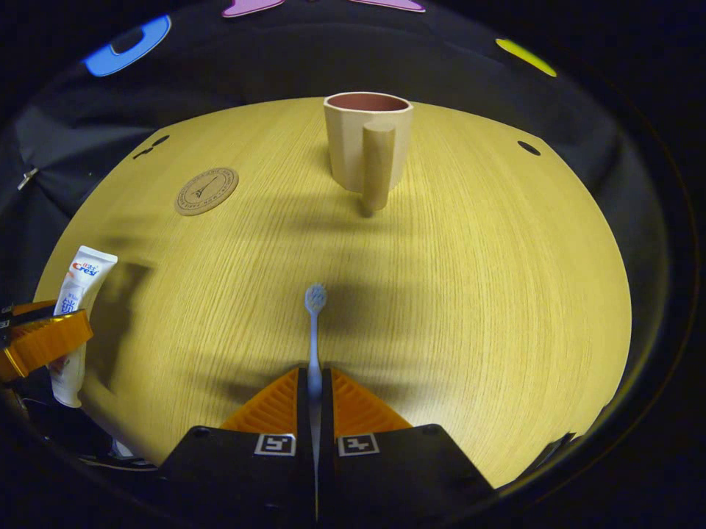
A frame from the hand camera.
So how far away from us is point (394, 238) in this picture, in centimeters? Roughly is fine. about 20 centimeters
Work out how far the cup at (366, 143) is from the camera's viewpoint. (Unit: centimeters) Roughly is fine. about 15 centimeters
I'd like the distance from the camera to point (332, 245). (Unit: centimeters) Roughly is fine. about 20 centimeters
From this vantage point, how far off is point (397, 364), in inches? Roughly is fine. about 6 inches
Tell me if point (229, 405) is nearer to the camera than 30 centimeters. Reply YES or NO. YES
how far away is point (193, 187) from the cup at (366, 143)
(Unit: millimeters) about 246 millimeters
